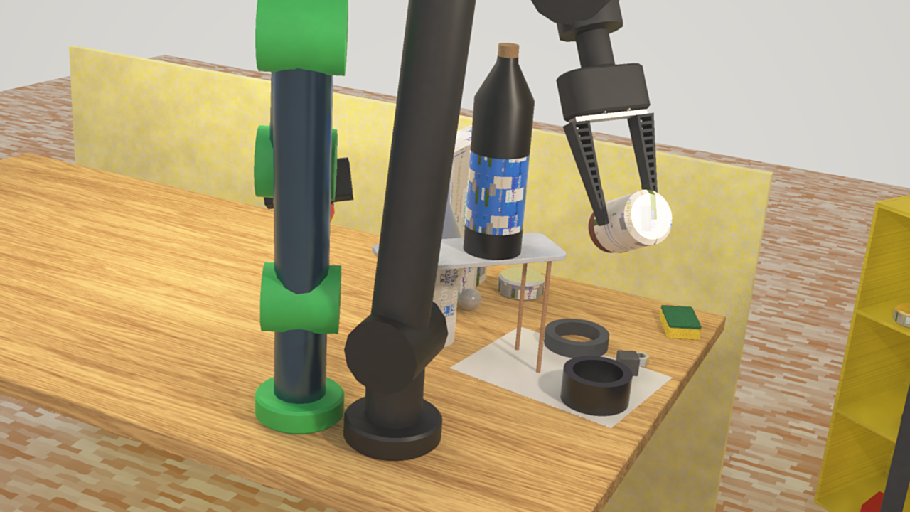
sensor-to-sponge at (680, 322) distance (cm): 196
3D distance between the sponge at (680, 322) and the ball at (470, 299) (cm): 36
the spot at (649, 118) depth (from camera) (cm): 139
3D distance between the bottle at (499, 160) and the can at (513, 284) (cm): 46
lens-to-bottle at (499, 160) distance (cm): 164
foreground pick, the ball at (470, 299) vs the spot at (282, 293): spot at (282, 293)
